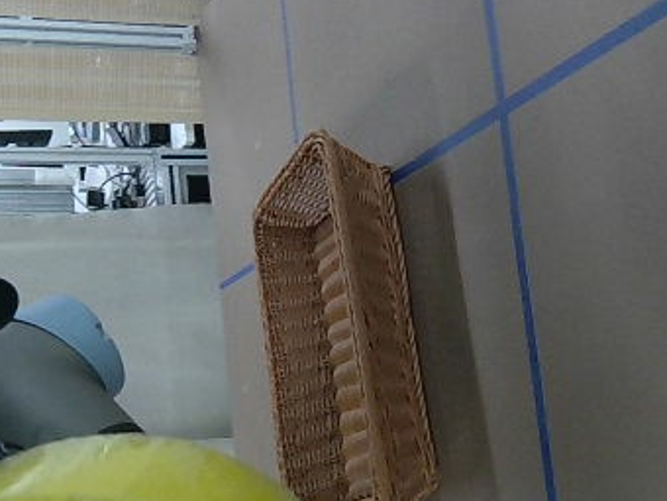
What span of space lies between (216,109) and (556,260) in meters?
0.825

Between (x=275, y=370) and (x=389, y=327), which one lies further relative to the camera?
(x=275, y=370)

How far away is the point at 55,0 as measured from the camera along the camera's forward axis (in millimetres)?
1719

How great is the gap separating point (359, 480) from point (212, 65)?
0.713 metres

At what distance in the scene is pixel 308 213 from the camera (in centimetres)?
89.8

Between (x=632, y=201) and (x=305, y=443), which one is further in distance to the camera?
(x=305, y=443)

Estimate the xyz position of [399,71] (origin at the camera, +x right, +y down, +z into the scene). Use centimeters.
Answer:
(5.4, -14.7, 76.0)

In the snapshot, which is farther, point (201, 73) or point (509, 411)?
point (201, 73)

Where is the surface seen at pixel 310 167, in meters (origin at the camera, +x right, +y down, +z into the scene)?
(-0.020, -0.073, 0.805)

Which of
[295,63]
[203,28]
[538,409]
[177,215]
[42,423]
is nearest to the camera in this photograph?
[42,423]

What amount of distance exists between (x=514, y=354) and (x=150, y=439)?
493 mm

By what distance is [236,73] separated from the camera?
120.1 cm

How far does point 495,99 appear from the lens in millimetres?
626

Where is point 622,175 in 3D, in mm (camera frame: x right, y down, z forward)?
(158, -40, 508)

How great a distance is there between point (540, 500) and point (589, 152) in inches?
8.77

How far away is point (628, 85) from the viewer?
19.75 inches

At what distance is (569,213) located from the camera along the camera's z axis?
1.812ft

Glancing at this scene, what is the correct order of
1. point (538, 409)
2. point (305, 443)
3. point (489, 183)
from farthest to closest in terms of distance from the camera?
point (305, 443), point (489, 183), point (538, 409)

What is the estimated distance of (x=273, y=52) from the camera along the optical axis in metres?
1.055

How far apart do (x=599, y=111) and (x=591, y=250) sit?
0.260ft

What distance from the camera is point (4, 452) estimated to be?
1.177ft

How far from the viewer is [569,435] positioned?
555 mm

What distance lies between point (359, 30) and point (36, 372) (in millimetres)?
479
